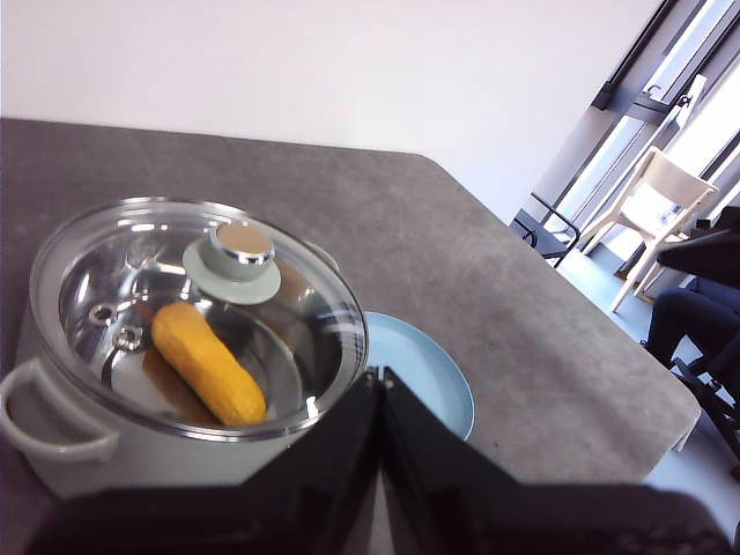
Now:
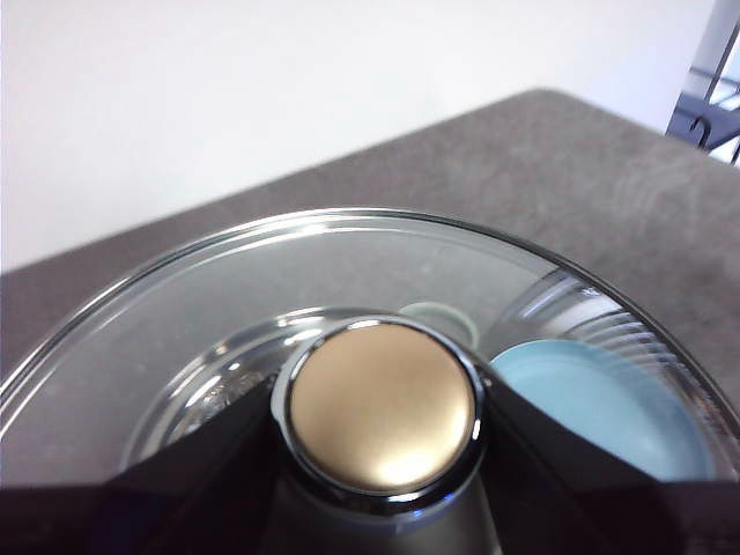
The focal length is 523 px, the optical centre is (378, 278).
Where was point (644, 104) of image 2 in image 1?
[494, 203]
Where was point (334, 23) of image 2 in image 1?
[285, 28]
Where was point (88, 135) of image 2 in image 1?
[37, 21]
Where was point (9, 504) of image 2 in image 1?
on the gripper
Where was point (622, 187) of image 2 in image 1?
[462, 242]
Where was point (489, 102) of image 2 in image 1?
[383, 148]
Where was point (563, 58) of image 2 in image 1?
[446, 139]
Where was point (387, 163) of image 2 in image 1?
[289, 159]
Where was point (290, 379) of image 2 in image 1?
moved
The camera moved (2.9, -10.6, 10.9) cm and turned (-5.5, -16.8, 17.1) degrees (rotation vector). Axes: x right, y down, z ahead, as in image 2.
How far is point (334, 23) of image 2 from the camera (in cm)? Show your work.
In image 1: (285, 28)
Lens distortion: small
Corrected for the turn = (285, 28) rotated by (5.5, 16.8, -17.1) degrees = (358, -11)
Disparity in y = -11 - 23 = -34 px
Pixels from centre = -11 - 278 = -289 px
Depth = (focal length * move down - pixels from centre * move ahead) / disparity = (523 * (-10.6) - (-289) * 10.9) / (-34) = (-5543.8 - (-3150.1)) / (-34) = -2393.7 / (-34) = 70.4 cm
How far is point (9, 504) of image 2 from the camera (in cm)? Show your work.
In image 1: it moves with the camera, so can't triangulate
Estimated depth ~ 5.5 cm
